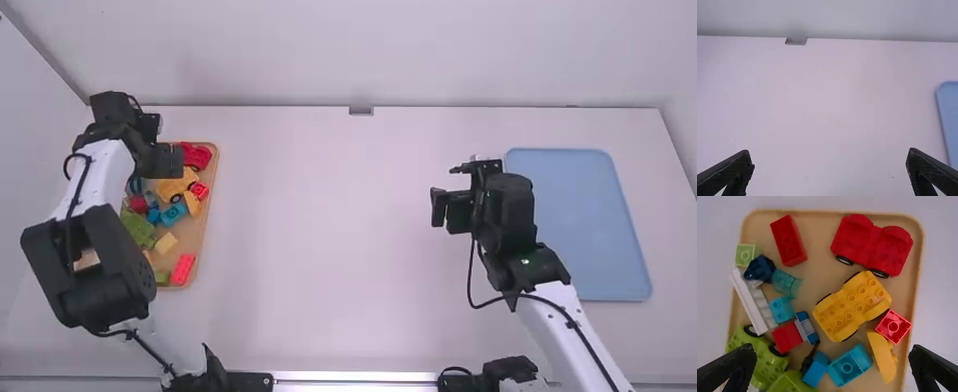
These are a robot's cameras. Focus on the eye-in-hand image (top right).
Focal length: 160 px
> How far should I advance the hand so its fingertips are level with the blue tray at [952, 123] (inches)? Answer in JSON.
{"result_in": 7.4}
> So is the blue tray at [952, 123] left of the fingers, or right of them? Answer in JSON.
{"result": "right"}
